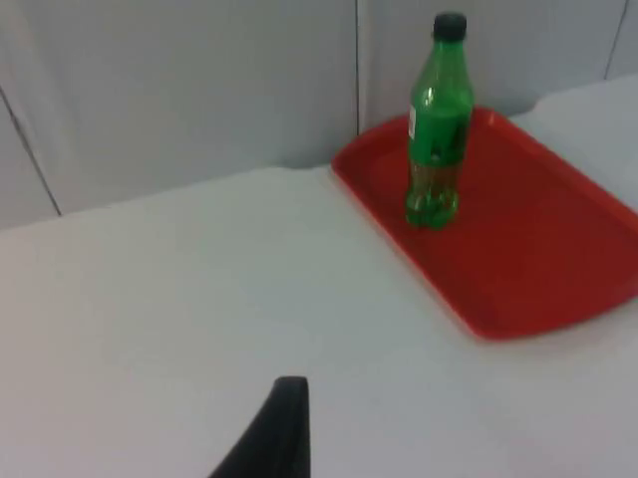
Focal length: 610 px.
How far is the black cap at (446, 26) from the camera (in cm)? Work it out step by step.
Physical span ≈ 2.8 cm
Endpoints: (434, 26), (466, 26)
Span in the image = 466 - 434 = 32 px
Depth = focal length × physical span / span in the image = 610 × 2.8 / 32 = 53.4 cm
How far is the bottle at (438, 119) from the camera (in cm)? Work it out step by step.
Physical span ≈ 5.9 cm
Endpoints: (409, 117), (468, 122)
Span in the image = √((468 - 409)² + (122 - 117)²) = 59 px
Depth = focal length × physical span / span in the image = 610 × 5.9 / 59 = 61.0 cm
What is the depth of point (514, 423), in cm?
52.3
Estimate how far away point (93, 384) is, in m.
0.572
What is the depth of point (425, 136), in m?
0.615
